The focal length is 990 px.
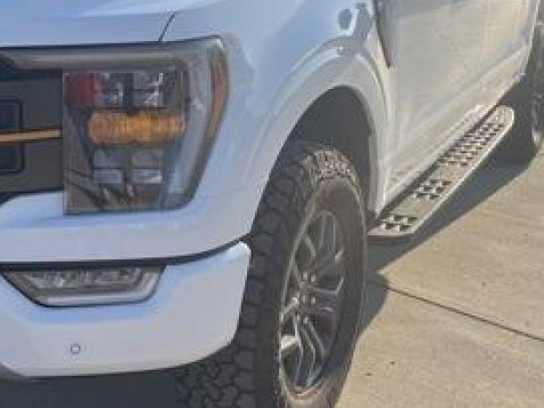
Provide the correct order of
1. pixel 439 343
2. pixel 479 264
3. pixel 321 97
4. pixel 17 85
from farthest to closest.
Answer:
pixel 479 264, pixel 439 343, pixel 321 97, pixel 17 85

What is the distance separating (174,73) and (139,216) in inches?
13.2

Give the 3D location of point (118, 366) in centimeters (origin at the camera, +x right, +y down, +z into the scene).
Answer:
(-36, 38, 232)

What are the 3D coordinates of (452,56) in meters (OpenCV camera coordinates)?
(0.74, -0.61, 4.16)

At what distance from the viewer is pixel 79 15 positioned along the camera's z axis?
216 centimetres

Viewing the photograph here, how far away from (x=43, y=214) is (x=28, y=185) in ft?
0.24

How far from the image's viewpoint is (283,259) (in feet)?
8.53

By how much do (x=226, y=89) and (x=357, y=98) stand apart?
843mm

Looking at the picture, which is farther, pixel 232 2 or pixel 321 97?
pixel 321 97

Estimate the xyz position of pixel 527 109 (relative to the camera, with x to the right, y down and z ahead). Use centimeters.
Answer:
(155, -59, 627)

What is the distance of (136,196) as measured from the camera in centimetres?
226

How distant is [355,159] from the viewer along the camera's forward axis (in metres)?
3.25

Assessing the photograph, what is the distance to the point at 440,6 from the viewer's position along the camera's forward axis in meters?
3.86

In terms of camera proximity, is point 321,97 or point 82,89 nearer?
point 82,89

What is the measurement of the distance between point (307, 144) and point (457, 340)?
129cm

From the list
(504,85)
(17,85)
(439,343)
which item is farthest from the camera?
(504,85)

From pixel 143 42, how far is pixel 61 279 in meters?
0.58

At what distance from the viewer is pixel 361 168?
129 inches

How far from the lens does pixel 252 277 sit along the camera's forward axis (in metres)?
2.55

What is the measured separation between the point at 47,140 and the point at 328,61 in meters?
0.91

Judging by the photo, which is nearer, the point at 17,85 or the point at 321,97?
the point at 17,85

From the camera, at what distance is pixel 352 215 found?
3044 millimetres

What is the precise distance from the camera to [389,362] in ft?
11.8
